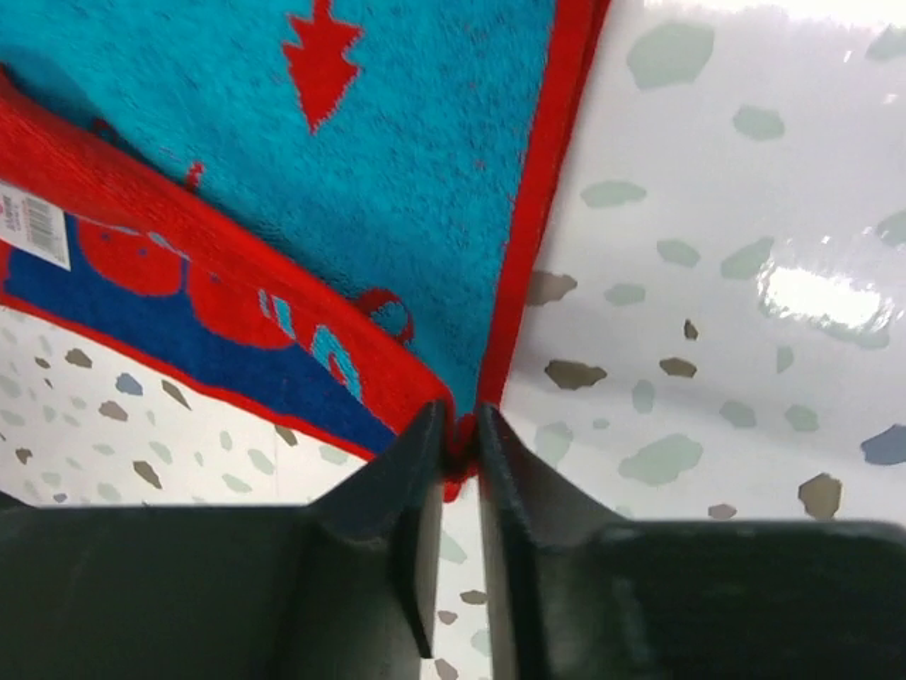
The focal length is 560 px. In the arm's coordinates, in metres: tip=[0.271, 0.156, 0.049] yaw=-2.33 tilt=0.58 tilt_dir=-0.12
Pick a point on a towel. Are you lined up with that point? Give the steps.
Towel: pixel (378, 142)
Going straight down, the gripper lands at: (501, 361)
Gap right in the picture: about -0.038 m
Gap up in the picture: about 0.066 m
Picture right, in the arm's axes = (cos(yaw), sin(yaw)) = (cos(-2.33), sin(-2.33)) = (-0.688, -0.725)
Picture up, in the arm's axes = (-sin(yaw), cos(yaw)) = (0.725, -0.688)
Move = gap right * picture right + gap up * picture up = -0.038 * (-0.688, -0.725) + 0.066 * (0.725, -0.688) = (0.074, -0.018) m
Target = tip + move = (0.271, 0.156) + (0.074, -0.018) = (0.345, 0.138) m
Distance to move = sqrt(0.074^2 + (-0.018)^2) = 0.076 m
Lined up (within 0.02 m)? 0.076 >= 0.02, so no
